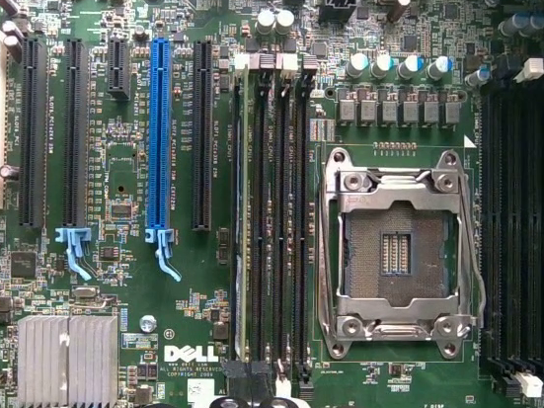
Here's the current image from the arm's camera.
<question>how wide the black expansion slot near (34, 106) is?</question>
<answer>About 1.2 centimeters</answer>
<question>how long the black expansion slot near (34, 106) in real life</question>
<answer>About 9.0 centimeters</answer>
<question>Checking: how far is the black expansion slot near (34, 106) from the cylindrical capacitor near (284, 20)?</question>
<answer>About 12.7 centimeters</answer>
